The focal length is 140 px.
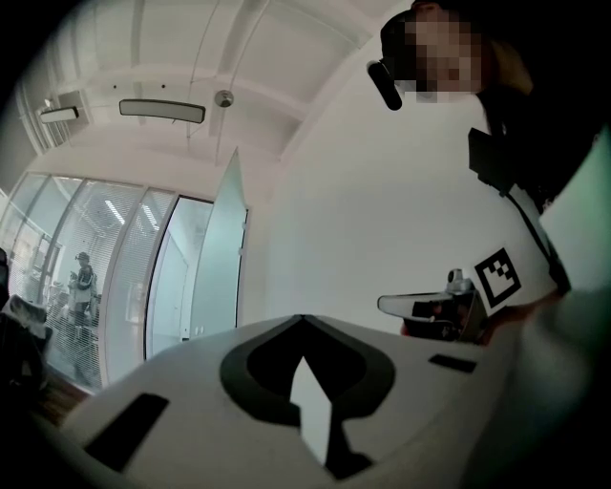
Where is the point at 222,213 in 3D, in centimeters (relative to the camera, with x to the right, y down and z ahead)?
(-54.8, -20.6, 87.8)

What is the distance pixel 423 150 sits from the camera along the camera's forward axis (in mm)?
372

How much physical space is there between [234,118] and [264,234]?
200.8 cm

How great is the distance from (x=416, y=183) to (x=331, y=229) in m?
0.445

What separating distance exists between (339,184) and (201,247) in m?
0.785

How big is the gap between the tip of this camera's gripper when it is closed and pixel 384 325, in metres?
0.452

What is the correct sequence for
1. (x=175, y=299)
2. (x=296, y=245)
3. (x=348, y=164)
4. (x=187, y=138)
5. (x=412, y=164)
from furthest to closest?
1. (x=175, y=299)
2. (x=187, y=138)
3. (x=296, y=245)
4. (x=348, y=164)
5. (x=412, y=164)

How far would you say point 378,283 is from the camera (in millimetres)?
465

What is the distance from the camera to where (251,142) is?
2202 millimetres

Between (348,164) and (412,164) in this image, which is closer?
(412,164)

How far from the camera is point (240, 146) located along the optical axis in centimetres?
214.3

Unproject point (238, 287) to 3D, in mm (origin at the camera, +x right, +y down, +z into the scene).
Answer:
(-688, 451, 1374)

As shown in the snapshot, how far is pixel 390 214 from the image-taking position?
0.471 m

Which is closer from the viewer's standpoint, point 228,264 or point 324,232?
point 324,232

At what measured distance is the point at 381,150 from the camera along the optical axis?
535mm

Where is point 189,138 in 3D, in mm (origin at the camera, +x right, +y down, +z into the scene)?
(-1680, -1535, 1477)

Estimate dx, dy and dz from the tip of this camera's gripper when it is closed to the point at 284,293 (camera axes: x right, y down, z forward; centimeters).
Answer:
(-16.1, 32.4, 94.9)

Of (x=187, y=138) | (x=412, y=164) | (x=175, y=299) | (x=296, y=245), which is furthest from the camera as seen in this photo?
(x=175, y=299)

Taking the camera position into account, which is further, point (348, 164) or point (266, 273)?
point (266, 273)

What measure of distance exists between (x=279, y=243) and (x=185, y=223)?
10.487ft

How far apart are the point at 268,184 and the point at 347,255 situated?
1.933 metres

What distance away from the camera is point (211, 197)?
1550 millimetres

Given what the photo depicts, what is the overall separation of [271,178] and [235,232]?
1344mm

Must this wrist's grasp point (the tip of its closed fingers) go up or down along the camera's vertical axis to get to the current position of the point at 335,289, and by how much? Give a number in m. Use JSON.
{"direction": "down", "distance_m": 0.158}

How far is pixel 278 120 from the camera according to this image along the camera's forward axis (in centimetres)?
189.2

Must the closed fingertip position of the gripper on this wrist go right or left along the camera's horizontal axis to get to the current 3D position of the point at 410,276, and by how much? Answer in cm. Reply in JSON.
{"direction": "right", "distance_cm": 31.2}

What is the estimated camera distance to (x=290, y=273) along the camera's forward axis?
103.9 centimetres
